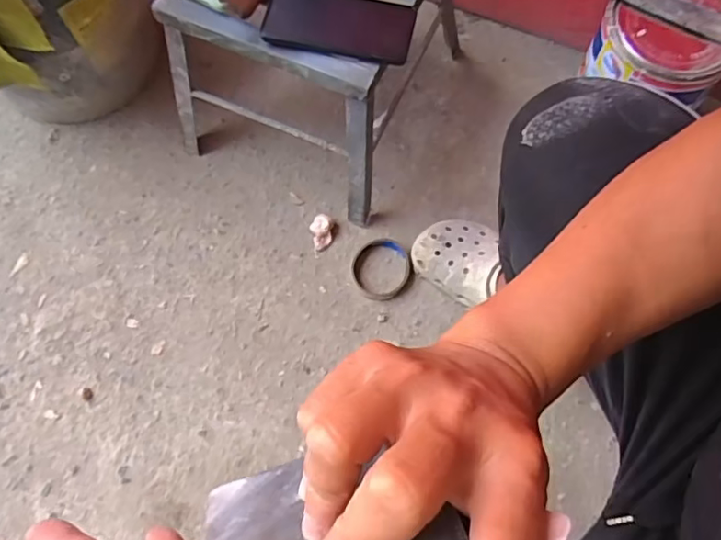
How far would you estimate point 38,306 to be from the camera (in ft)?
2.629

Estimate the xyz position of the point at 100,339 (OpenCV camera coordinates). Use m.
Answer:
(-0.349, 0.094, 0.788)

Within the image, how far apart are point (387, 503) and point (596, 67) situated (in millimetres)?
733

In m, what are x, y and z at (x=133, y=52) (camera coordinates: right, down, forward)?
(-0.325, -0.313, 0.840)

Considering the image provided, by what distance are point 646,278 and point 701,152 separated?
72 mm

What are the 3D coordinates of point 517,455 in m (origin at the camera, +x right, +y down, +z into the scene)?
(0.051, 0.061, 0.186)

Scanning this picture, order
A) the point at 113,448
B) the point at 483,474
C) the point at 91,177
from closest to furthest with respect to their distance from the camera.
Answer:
the point at 483,474
the point at 113,448
the point at 91,177

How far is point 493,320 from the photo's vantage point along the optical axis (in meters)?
0.264

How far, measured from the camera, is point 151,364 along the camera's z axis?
77.5 centimetres

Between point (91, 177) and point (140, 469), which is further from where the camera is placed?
point (91, 177)

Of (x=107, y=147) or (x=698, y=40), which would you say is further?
(x=107, y=147)

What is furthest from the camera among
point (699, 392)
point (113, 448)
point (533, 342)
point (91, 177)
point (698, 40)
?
point (91, 177)

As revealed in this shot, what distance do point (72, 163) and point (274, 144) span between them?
298mm

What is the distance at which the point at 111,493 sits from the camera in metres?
0.731

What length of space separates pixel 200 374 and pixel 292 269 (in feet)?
0.612

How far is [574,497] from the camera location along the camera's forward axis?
70.1 centimetres

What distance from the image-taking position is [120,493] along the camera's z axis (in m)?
0.731

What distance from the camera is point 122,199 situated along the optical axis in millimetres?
849

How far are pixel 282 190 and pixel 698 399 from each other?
0.620m

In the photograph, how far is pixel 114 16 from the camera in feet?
2.559

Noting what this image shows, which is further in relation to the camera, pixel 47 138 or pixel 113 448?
pixel 47 138

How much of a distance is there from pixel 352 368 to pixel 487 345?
7.2 cm

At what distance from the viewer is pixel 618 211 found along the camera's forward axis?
28.3 centimetres
